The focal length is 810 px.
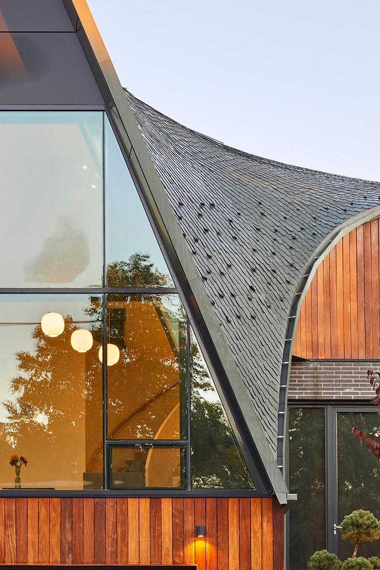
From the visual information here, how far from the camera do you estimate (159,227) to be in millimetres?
10340

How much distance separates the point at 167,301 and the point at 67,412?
1890 millimetres

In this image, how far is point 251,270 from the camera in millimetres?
13299

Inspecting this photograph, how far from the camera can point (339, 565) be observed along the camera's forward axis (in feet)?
35.1

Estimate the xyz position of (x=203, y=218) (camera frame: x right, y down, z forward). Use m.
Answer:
(0.22, -1.07, 12.91)

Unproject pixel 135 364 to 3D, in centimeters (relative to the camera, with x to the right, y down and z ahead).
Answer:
(-69, 101, 1026)

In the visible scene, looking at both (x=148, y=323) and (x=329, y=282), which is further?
(x=329, y=282)

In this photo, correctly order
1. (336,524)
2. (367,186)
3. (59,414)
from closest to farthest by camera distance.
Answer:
(59,414), (336,524), (367,186)

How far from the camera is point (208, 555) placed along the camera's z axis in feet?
33.1

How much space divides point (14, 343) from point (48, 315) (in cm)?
56

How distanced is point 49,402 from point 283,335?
14.6 feet

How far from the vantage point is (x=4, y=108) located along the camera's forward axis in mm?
10502

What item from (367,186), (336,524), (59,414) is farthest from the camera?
(367,186)

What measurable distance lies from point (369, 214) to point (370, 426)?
377 cm

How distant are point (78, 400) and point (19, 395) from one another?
75cm

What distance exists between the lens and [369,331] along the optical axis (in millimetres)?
14635

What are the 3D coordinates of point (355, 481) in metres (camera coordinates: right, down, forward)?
(2.86, 3.41, 14.20)

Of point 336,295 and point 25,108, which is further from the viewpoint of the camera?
point 336,295

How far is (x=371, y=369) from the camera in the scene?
47.5 ft

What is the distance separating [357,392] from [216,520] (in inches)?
199

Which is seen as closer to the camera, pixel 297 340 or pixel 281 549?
pixel 281 549

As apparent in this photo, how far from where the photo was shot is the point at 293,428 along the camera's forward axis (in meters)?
14.3

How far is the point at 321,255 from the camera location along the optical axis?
46.7ft
